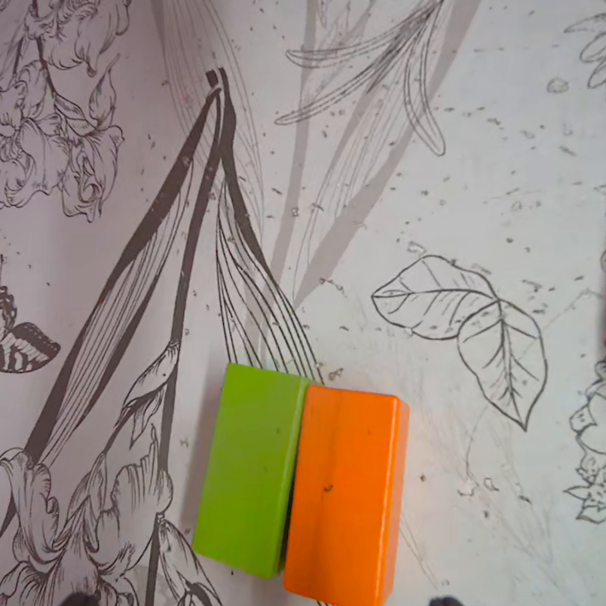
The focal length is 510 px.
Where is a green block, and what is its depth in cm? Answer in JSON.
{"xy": [261, 405], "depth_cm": 17.0}
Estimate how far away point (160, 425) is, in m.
0.22
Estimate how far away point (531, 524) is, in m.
0.16
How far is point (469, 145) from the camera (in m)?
0.19
